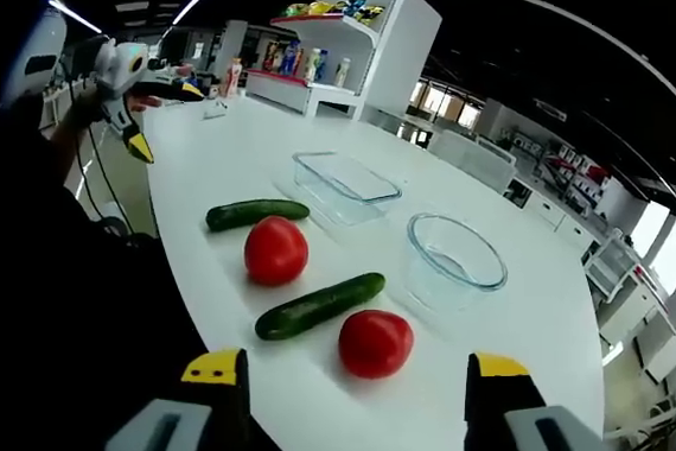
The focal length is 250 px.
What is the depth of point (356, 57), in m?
1.115
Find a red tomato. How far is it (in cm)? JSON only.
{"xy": [275, 245], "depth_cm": 23.9}
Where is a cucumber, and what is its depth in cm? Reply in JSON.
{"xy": [299, 316], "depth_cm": 21.5}
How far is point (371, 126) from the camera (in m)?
1.308
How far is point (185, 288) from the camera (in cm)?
21.7
